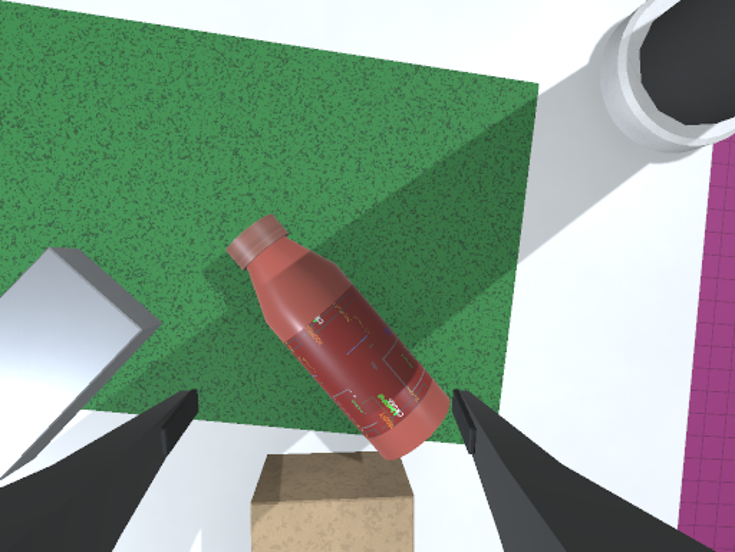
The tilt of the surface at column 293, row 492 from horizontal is 90°.
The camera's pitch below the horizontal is 86°.
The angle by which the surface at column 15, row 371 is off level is 0°.
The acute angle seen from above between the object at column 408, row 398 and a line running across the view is 50°.
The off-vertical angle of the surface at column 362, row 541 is 90°.
